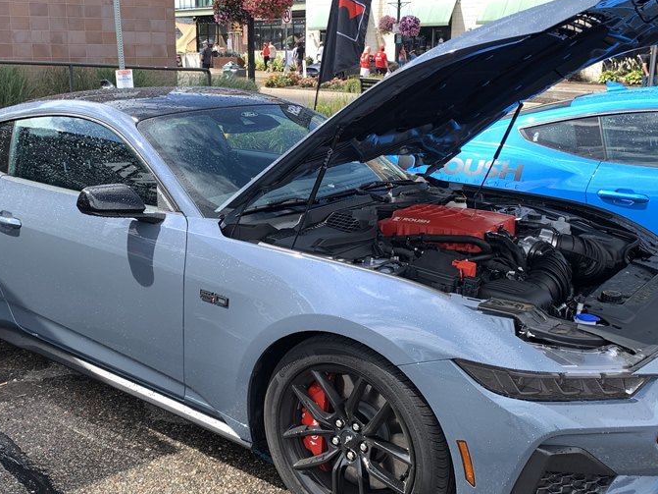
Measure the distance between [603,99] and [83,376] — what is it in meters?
3.93

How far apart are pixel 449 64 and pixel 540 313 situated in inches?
36.5

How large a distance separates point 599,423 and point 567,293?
2.58ft

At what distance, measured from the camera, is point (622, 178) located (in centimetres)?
484

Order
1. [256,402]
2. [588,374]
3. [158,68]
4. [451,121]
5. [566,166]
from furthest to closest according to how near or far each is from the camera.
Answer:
[158,68]
[566,166]
[451,121]
[256,402]
[588,374]

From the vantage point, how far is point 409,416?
2404 millimetres

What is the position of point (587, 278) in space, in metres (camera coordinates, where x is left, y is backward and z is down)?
(-1.10, -3.25, 0.13)

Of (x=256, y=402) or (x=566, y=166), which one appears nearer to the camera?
(x=256, y=402)

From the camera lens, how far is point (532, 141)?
17.8 ft

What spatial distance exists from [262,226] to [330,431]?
34.4 inches

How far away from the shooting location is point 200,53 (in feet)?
159

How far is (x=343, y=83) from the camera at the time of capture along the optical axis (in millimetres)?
28547

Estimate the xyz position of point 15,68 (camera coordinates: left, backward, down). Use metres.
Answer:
(4.40, -10.03, -2.51)

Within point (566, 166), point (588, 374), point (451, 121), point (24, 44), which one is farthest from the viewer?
point (24, 44)

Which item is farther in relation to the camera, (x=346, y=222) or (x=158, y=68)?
(x=158, y=68)

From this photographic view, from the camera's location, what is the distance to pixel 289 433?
2738 mm

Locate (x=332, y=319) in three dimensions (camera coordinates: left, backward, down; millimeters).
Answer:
(-11, -2515, 247)

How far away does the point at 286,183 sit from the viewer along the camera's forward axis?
304 centimetres

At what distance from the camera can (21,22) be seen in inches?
520

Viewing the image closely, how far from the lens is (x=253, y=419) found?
2.87 m

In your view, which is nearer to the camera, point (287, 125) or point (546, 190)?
point (287, 125)

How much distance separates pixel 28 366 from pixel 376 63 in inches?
1212

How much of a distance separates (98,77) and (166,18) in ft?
13.2
